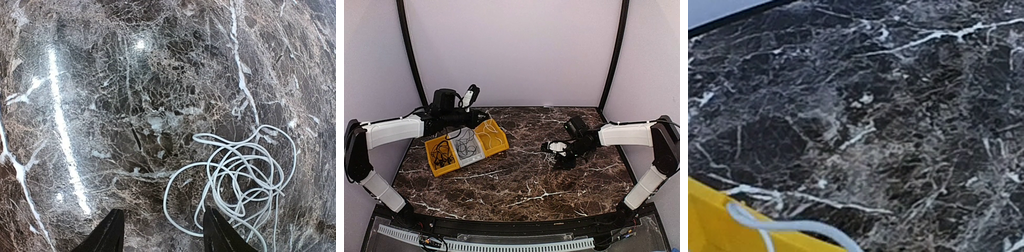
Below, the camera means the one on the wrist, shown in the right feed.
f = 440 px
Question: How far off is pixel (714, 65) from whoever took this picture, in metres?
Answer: 0.432 m

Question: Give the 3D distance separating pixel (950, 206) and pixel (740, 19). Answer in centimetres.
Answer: 30.8 cm

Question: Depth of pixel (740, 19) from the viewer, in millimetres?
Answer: 482 mm

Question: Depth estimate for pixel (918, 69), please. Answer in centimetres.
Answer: 47.6 cm

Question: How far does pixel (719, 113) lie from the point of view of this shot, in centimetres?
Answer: 39.7 cm

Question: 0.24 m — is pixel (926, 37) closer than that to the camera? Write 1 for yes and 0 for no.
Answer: 0

